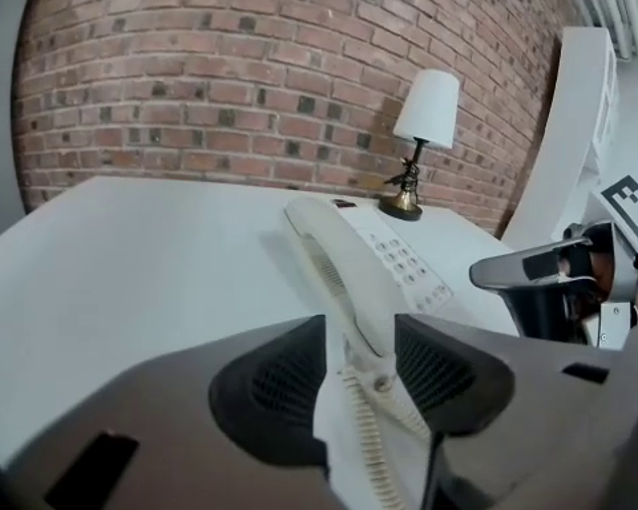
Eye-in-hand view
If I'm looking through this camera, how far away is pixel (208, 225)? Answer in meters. about 0.329 m
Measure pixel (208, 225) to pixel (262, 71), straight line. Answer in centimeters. about 37.0 cm
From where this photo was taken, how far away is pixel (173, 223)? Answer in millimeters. about 313 mm
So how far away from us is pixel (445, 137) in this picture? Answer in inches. about 13.4 in
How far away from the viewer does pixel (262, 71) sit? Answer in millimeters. about 348 mm
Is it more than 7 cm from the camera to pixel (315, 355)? yes
